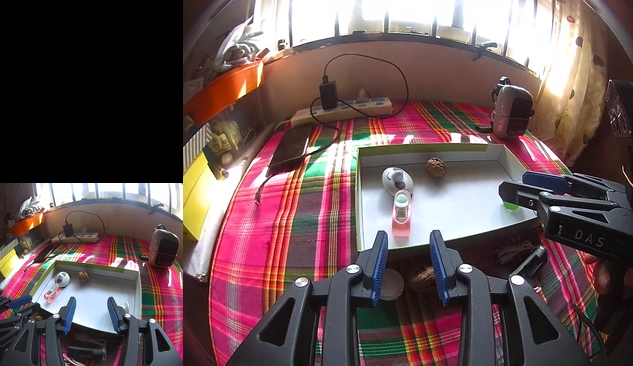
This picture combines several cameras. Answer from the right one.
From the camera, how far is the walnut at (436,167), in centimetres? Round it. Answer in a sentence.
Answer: From where the picture was taken, the walnut at (436,167) is about 22 cm away.
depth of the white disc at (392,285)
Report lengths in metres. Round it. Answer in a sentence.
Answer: The distance between the lens and the white disc at (392,285) is 0.13 m.
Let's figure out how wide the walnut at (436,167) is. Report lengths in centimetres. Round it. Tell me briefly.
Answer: The walnut at (436,167) has a width of 3 cm.
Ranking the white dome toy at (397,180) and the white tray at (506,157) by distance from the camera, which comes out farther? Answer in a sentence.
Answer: In this photo, of the white dome toy at (397,180) and the white tray at (506,157), the more distant one is the white tray.
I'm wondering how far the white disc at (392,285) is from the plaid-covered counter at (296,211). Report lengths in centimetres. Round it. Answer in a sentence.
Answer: The distance from the plaid-covered counter at (296,211) to the white disc at (392,285) is 15 cm.
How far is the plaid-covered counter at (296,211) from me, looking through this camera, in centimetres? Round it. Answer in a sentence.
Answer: Looking through the camera, the plaid-covered counter at (296,211) is about 19 cm away.
